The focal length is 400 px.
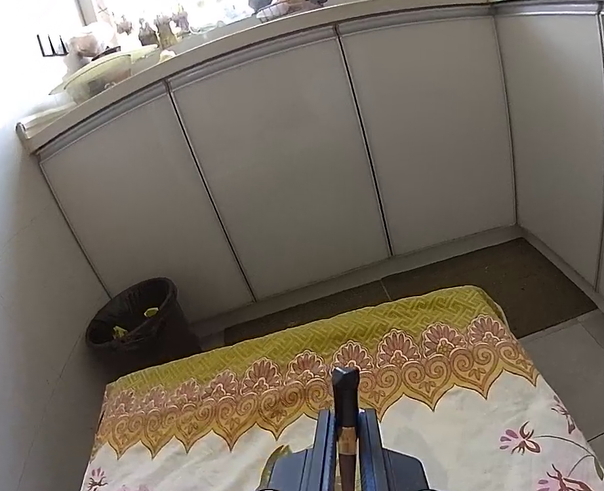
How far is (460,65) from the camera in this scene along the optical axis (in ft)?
2.933

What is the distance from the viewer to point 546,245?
96.2cm

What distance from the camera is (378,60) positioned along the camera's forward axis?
2.906ft

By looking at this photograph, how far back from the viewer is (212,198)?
99.9 cm

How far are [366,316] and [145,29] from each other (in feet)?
4.463

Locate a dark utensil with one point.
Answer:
(347,448)

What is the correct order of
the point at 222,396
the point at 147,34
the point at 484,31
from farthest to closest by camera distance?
the point at 147,34 > the point at 484,31 > the point at 222,396

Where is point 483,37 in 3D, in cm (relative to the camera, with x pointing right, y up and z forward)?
(43.1, 55.6, 86.0)

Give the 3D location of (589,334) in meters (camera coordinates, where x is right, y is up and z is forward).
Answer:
(0.673, -0.182, 0.759)

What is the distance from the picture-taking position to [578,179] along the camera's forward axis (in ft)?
2.431

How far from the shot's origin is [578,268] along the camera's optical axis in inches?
32.48

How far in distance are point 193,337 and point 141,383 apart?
380 millimetres

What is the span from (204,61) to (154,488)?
845 millimetres

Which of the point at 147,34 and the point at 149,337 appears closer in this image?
the point at 149,337

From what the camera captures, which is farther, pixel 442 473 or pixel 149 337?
pixel 149 337

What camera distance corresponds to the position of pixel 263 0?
128.7cm

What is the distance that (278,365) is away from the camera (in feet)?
1.732

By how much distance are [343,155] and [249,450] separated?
0.743 metres
